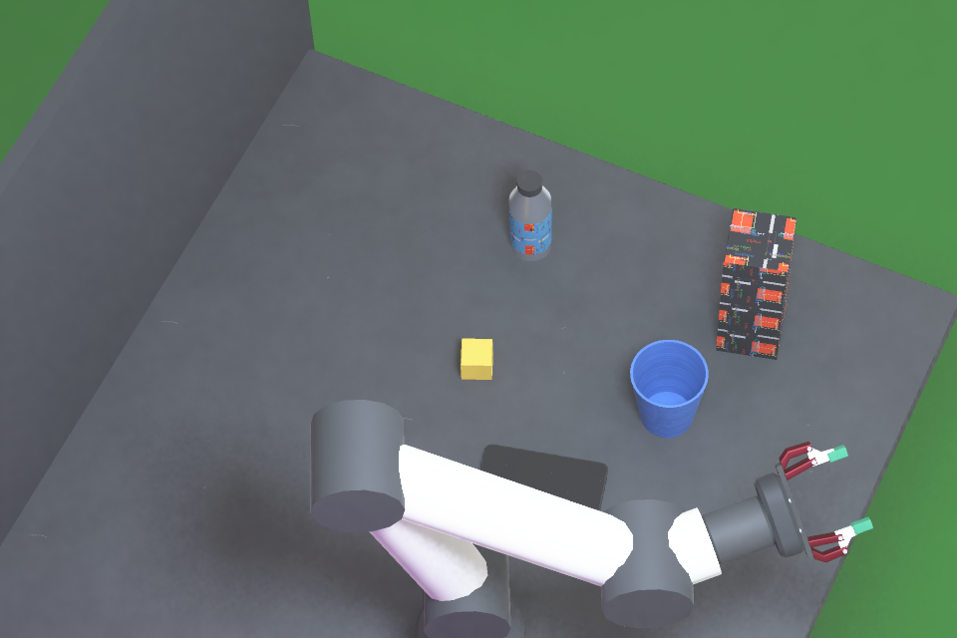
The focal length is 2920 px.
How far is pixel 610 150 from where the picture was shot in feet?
15.400

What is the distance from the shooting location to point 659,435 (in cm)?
343.0

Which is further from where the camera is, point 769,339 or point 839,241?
point 839,241

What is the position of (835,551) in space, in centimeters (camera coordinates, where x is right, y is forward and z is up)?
(36.8, 300.8, -23.9)

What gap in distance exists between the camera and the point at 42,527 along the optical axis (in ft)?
11.146

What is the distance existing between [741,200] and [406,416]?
4.319 ft

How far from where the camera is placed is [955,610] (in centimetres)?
426.6

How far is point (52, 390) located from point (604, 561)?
0.751 m

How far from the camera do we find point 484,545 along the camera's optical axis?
2958 millimetres

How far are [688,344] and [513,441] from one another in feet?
0.779

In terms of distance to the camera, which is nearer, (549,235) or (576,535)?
(576,535)

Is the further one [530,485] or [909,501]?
[909,501]

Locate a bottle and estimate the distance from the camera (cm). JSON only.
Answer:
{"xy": [530, 217], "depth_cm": 347.9}

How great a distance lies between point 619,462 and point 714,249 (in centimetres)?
31.5

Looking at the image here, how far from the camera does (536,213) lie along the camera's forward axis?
3.477 metres

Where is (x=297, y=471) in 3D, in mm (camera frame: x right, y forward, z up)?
(-212, 3426, -178)

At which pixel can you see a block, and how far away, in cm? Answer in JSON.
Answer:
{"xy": [477, 359], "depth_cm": 345.3}

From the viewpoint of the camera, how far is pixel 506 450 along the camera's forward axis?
3.423m

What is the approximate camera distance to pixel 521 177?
3457 millimetres
